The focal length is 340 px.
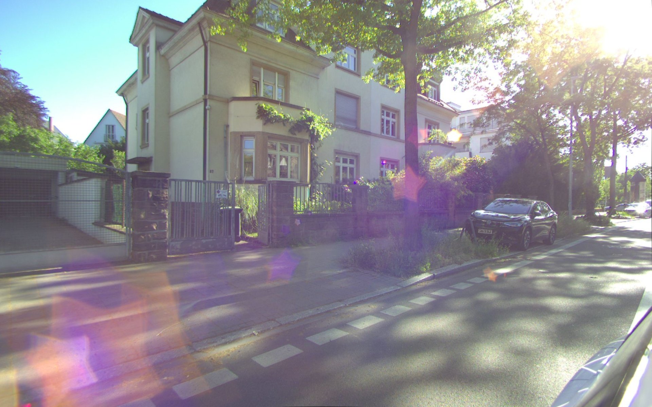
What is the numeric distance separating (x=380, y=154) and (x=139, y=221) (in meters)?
15.8

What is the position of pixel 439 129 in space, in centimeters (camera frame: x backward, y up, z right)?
(-2298, 458, 801)

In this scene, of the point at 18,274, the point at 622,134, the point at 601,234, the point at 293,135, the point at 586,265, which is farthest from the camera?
the point at 622,134

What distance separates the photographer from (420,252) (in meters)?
7.76

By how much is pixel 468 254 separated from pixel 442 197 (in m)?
7.85

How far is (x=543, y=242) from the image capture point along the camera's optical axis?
1237 cm

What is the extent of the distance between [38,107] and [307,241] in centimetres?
4525

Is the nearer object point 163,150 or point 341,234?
point 341,234

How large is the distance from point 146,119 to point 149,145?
76.9 inches

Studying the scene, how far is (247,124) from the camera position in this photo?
43.8ft

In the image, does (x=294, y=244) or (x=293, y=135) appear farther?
(x=293, y=135)

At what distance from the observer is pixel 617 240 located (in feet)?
42.2

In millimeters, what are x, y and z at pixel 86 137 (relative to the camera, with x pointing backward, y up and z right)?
(-52977, 9465, -36991)

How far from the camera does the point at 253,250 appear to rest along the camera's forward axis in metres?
8.33

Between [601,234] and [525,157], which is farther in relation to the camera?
[525,157]

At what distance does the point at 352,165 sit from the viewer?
19077 mm

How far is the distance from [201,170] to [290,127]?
401 cm

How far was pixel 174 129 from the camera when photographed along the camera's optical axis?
15827 millimetres

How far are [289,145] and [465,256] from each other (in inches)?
344

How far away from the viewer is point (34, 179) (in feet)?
60.7

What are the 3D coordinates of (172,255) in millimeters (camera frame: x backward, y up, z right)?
(-7601, -1220, -3369)

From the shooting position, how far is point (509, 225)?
10.6 metres

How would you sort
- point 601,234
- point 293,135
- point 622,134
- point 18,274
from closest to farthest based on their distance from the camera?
point 18,274, point 293,135, point 601,234, point 622,134
